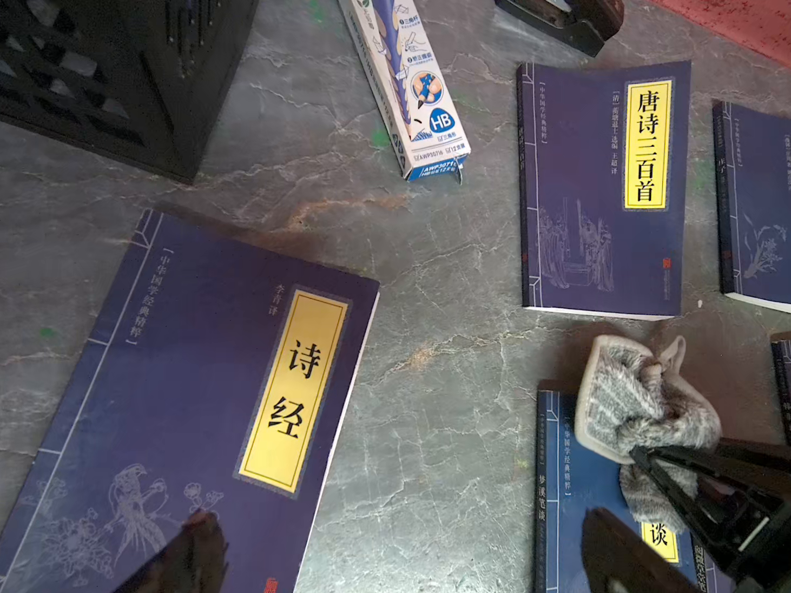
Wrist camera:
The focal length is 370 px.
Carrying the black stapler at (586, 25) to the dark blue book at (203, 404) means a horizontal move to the left in the frame.
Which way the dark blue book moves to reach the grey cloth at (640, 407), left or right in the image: right.
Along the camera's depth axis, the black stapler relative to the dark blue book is farther.
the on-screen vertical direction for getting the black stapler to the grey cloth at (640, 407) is down
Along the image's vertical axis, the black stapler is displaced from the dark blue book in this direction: up.
